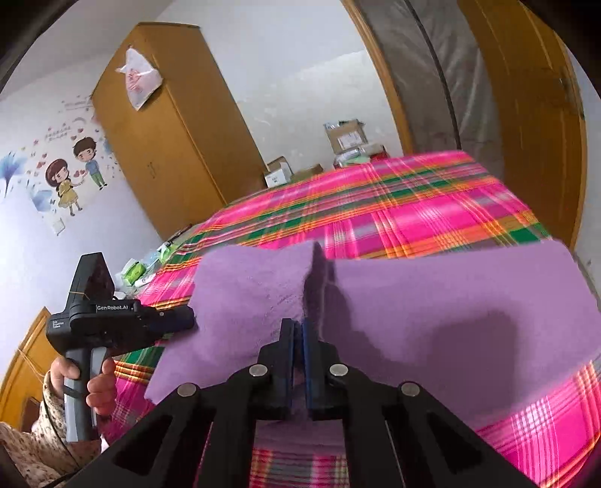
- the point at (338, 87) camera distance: 106.4cm
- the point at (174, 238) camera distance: 129.6cm
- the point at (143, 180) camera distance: 125.7cm
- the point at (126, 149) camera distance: 111.9cm
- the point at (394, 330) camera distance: 15.4cm
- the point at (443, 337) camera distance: 13.5cm
